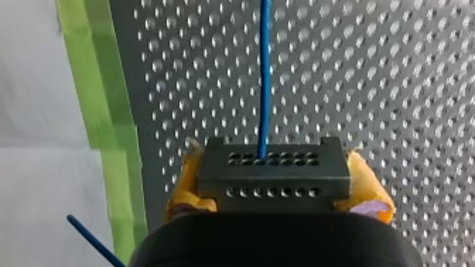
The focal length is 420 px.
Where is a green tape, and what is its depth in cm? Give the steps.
Location: (86, 55)
Endpoints: (78, 96), (125, 86)
Span in the image = √((125 - 78)² + (96 - 86)²) = 48 px
Real span ≈ 4.9 cm
Depth = focal length · real span / span in the image = 420 · 4.9 / 48 = 42.9 cm
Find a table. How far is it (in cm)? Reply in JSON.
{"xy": [423, 69], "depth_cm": 38.4}
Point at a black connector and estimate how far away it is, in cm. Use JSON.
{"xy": [273, 163], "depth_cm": 11.9}
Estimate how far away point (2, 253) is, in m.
0.507
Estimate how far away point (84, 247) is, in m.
0.480
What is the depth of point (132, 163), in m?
0.437
